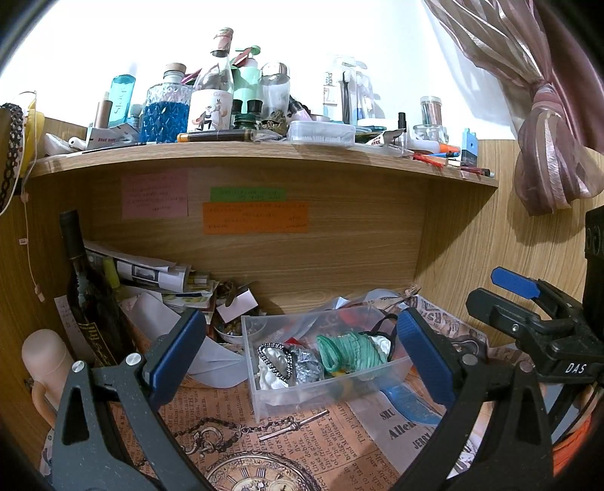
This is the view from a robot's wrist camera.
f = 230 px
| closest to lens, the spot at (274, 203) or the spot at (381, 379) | the spot at (381, 379) |
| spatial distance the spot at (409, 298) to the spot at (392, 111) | 0.496 metres |
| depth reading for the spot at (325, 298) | 0.536 metres |
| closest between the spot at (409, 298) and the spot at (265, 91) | the spot at (265, 91) |
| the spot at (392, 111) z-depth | 0.471 metres |
